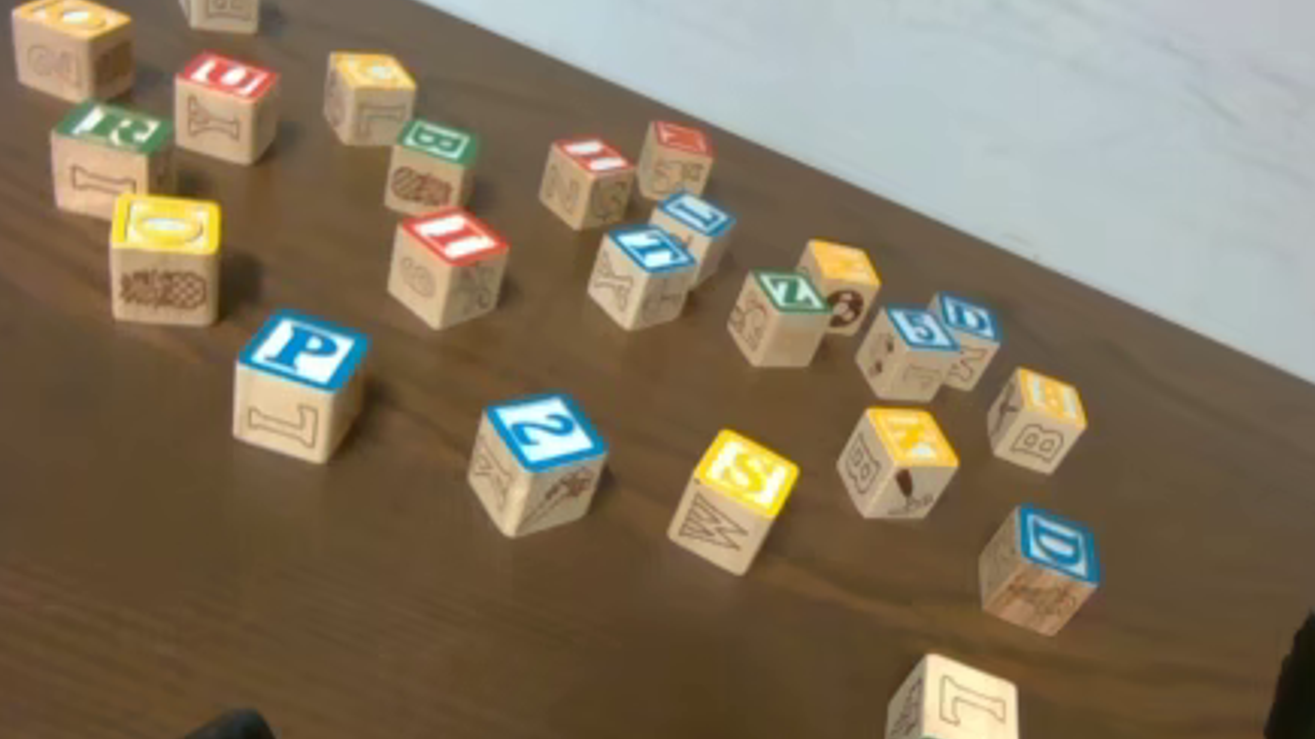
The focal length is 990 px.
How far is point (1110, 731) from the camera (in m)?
0.338
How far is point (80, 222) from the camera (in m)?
0.344
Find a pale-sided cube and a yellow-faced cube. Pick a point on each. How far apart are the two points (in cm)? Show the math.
Pale-sided cube: at (540, 443), depth ≈ 29.8 cm
Yellow-faced cube: at (743, 480), depth ≈ 31.9 cm
Gap in the image plane ≈ 6.2 cm
Depth gap = 31.9 - 29.8 = 2.1 cm
Distance = √(gap in the image plane² + depth gap²) = √(6.2² + 2.1²) = 6.5 cm
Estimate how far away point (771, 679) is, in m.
0.303
